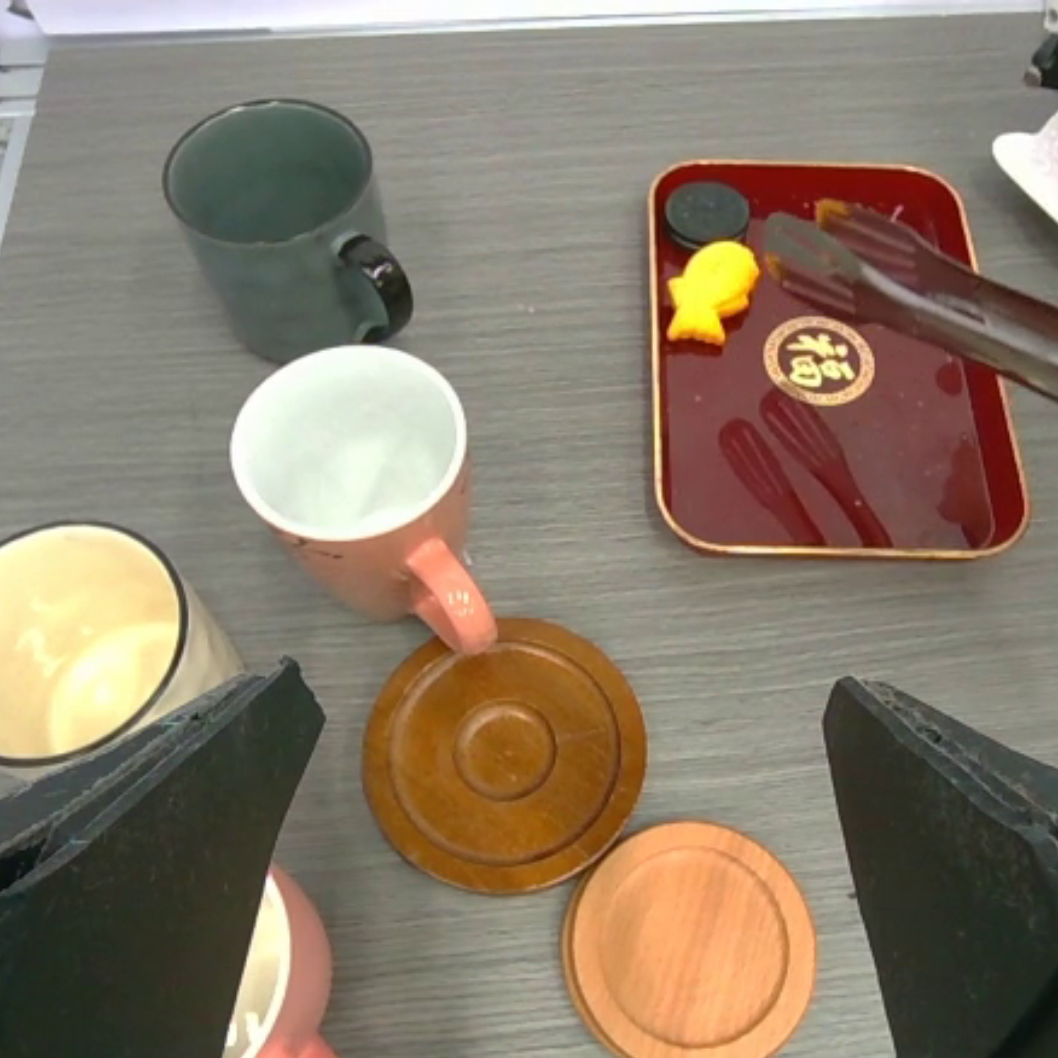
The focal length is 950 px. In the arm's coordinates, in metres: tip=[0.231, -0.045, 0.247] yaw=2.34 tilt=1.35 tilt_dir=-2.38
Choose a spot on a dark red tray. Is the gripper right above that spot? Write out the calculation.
Dark red tray: pixel (878, 448)
Spot straight below the gripper: (566, 912)
Gap right in the picture ≈ 0.148 m
Gap up in the picture ≈ 0.210 m
Picture right, in the arm's axes = (cos(yaw), sin(yaw)) = (cos(2.34), sin(2.34)) = (-0.696, 0.718)
Picture up, in the arm's axes = (-sin(yaw), cos(yaw)) = (-0.718, -0.696)
Move = gap right × picture right + gap up × picture up = 0.148 × (-0.696, 0.718) + 0.210 × (-0.718, -0.696) = (-0.254, -0.040) m
New position = tip + move = (0.231, -0.045) + (-0.254, -0.040) = (-0.023, -0.085) m
Length of the move = √((-0.254)² + (-0.040)²) = 0.257 m
Lined up (within 0.02 m)? 0.257 ≥ 0.02, so no
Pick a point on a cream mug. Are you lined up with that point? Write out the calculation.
Cream mug: pixel (66, 638)
Spot straight below the gripper: (566, 912)
Gap right in the picture ≈ -0.190 m
Gap up in the picture ≈ 0.095 m
Picture right, in the arm's axes = (cos(yaw), sin(yaw)) = (cos(2.34), sin(2.34)) = (-0.696, 0.718)
Picture up, in the arm's axes = (-sin(yaw), cos(yaw)) = (-0.718, -0.696)
Move = gap right × picture right + gap up × picture up = -0.190 × (-0.696, 0.718) + 0.095 × (-0.718, -0.696) = (0.064, -0.203) m
New position = tip + move = (0.231, -0.045) + (0.064, -0.203) = (0.295, -0.248) m
Length of the move = √(0.064² + (-0.203)²) = 0.213 m
Lined up (within 0.02 m)? 0.213 ≥ 0.02, so no
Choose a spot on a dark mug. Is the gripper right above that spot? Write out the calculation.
Dark mug: pixel (271, 179)
Spot straight below the gripper: (566, 912)
Gap right in the picture ≈ -0.140 m
Gap up in the picture ≈ 0.323 m
Picture right, in the arm's axes = (cos(yaw), sin(yaw)) = (cos(2.34), sin(2.34)) = (-0.696, 0.718)
Picture up, in the arm's axes = (-sin(yaw), cos(yaw)) = (-0.718, -0.696)
Move = gap right × picture right + gap up × picture up = -0.140 × (-0.696, 0.718) + 0.323 × (-0.718, -0.696) = (-0.134, -0.325) m
New position = tip + move = (0.231, -0.045) + (-0.134, -0.325) = (0.097, -0.370) m
Length of the move = √((-0.134)² + (-0.325)²) = 0.352 m
Lined up (within 0.02 m)? 0.352 ≥ 0.02, so no
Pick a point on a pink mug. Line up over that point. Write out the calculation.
Pink mug: pixel (351, 464)
Spot straight below the gripper: (566, 912)
Gap right in the picture ≈ -0.087 m
Gap up in the picture ≈ 0.168 m
Picture right, in the arm's axes = (cos(yaw), sin(yaw)) = (cos(2.34), sin(2.34)) = (-0.696, 0.718)
Picture up, in the arm's axes = (-sin(yaw), cos(yaw)) = (-0.718, -0.696)
Move = gap right × picture right + gap up × picture up = -0.087 × (-0.696, 0.718) + 0.168 × (-0.718, -0.696) = (-0.060, -0.179) m
New position = tip + move = (0.231, -0.045) + (-0.060, -0.179) = (0.171, -0.224) m
Length of the move = √((-0.060)² + (-0.179)²) = 0.189 m
Lined up to begin with (within 0.02 m)? 0.189 ≥ 0.02, so no
